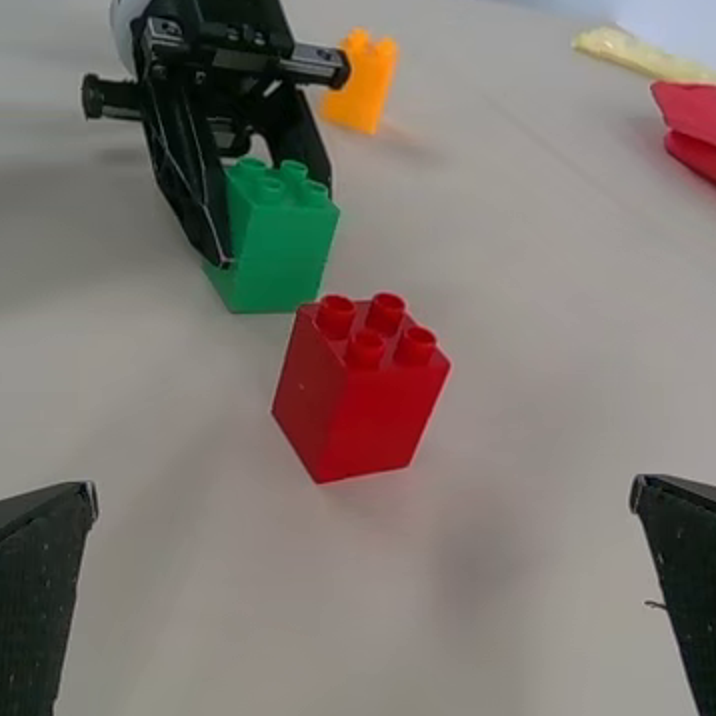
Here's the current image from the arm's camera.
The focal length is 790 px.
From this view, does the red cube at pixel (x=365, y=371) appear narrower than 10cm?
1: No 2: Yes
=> 2
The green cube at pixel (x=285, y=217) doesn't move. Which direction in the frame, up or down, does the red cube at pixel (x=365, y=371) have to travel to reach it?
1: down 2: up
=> 2
